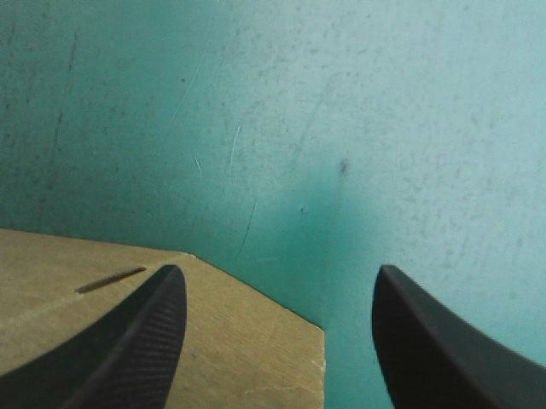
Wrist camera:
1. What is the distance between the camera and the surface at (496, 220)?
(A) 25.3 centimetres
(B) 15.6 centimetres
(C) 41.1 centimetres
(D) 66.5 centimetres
A
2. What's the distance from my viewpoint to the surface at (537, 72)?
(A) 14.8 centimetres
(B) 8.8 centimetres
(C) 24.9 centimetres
C
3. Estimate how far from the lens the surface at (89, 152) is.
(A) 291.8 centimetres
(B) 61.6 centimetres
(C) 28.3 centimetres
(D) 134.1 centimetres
C
